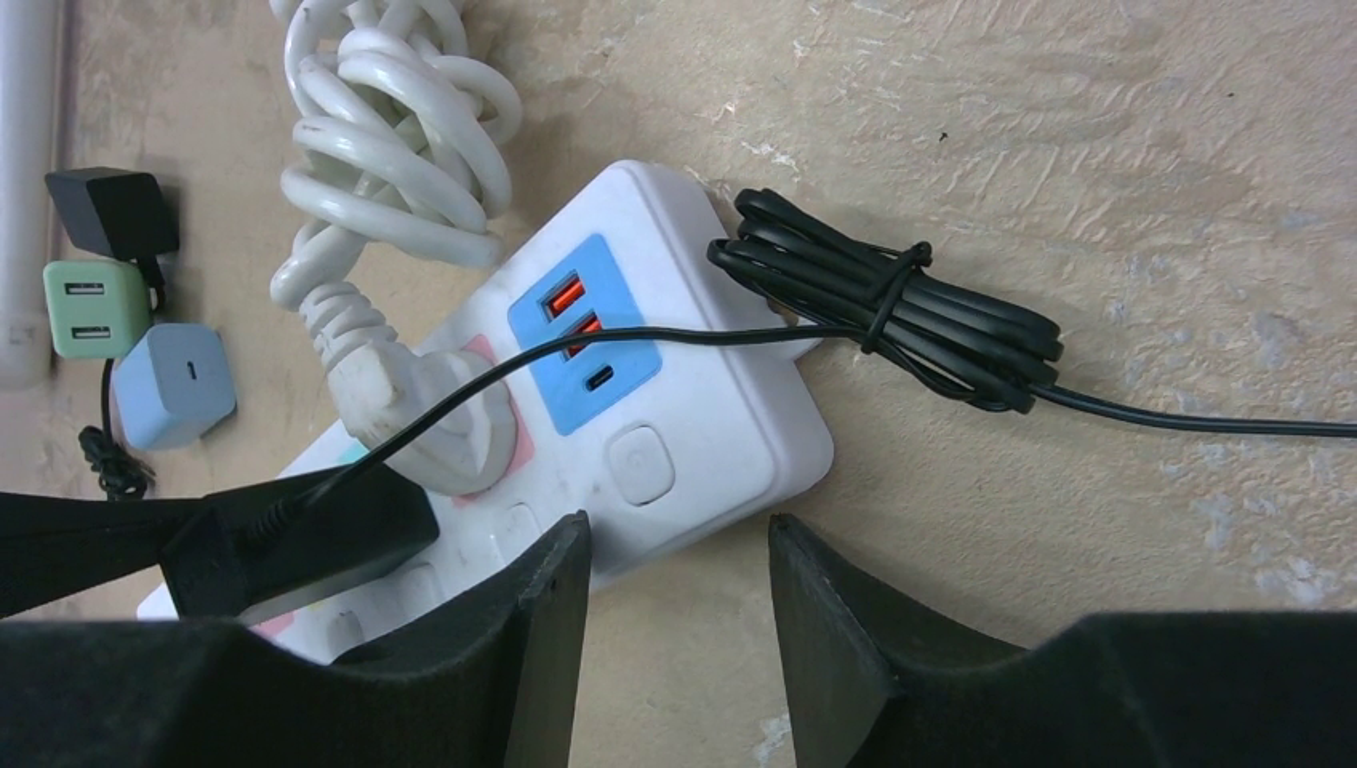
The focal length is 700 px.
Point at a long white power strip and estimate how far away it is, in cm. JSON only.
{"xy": [671, 431], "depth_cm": 14.1}
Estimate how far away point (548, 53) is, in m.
0.191
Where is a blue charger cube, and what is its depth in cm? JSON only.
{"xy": [172, 376], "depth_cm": 27.9}
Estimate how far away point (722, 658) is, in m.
0.172
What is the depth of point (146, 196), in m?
0.301
